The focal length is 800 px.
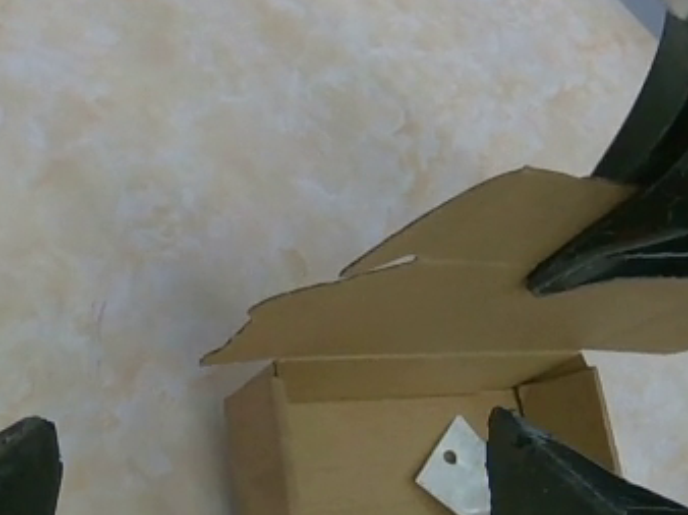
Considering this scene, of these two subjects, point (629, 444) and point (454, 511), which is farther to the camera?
point (629, 444)

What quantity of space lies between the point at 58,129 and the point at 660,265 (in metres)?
0.292

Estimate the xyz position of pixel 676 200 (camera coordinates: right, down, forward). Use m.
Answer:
(0.085, -0.014, 0.216)

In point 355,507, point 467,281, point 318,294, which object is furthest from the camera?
point 355,507

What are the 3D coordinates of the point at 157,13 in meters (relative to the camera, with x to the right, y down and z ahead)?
(-0.109, -0.142, 0.470)

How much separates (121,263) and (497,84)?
1.030 ft

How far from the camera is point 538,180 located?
213 millimetres

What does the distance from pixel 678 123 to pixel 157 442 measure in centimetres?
24.6

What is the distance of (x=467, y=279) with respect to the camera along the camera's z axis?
266mm

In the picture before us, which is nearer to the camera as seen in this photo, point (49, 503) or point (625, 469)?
point (49, 503)

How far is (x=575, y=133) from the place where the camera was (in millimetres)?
590

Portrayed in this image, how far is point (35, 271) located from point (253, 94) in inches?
6.92

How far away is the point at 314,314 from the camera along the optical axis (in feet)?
0.855

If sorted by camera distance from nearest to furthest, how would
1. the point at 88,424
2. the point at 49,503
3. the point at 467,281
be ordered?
1. the point at 49,503
2. the point at 467,281
3. the point at 88,424

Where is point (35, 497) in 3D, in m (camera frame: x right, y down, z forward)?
(-0.052, 0.040, 0.126)

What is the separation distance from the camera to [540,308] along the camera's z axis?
0.310m

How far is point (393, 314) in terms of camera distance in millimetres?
279

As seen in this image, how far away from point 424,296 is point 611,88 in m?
0.429

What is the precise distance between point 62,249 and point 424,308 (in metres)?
0.188

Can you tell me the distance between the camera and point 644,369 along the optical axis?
1.677 feet

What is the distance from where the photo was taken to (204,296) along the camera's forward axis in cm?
39.5

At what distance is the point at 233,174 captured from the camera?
17.29 inches

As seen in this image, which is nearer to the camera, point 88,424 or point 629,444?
point 88,424
